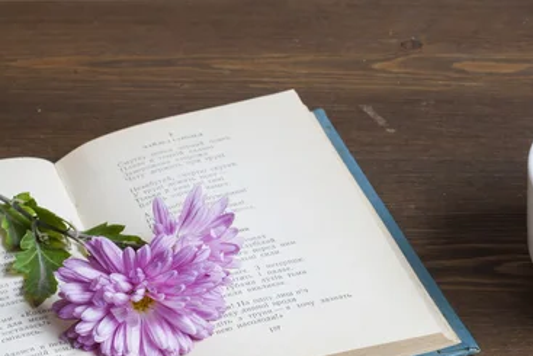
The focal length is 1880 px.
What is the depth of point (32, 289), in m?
0.71
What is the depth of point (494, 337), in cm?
71.0
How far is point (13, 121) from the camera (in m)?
0.84
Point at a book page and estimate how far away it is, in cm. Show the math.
Pixel: (281, 225)
Edges: (124, 130), (405, 339)
Size in the image = sqrt((405 - 124)^2 + (339 - 130)^2) = 350 px
Real size ≈ 14.0 cm
Depth = focal length * real size / size in the image = 1880 * 14.0 / 350 = 75.2 cm
